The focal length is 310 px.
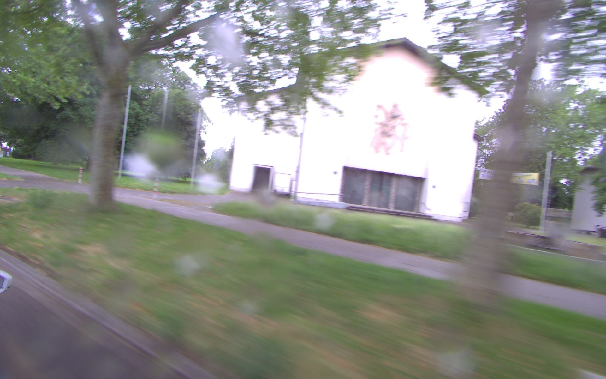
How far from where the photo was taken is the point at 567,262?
27.5 feet

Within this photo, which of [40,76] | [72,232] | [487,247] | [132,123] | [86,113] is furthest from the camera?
[132,123]

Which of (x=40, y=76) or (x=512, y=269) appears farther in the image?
(x=40, y=76)

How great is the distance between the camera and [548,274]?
7.21m

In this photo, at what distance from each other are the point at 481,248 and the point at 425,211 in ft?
86.6

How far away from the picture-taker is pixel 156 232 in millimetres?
7134

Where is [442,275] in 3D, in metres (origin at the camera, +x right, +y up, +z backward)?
(2.80, -1.50, -6.28)

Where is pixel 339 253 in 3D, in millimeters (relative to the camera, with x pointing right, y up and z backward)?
(848, -1278, -7456)

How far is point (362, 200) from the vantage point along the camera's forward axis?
2846 cm

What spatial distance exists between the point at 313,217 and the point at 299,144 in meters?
19.2

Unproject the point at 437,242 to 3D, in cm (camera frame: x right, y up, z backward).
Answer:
(396, -127, -928)

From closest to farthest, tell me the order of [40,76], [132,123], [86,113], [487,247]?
[487,247]
[40,76]
[86,113]
[132,123]

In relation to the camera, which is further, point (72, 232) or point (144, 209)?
point (144, 209)

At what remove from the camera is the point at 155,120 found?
3069 cm

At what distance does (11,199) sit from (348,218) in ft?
36.8

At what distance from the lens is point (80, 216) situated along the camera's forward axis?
7556mm

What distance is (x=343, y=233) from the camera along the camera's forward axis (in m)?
9.92

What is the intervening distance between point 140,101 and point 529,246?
39.2m

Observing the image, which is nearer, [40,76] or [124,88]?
[124,88]

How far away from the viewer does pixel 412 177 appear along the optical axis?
29.1 m

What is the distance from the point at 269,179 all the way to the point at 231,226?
2474 centimetres

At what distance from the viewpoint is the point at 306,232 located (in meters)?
10.3

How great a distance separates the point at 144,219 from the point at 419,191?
2574cm
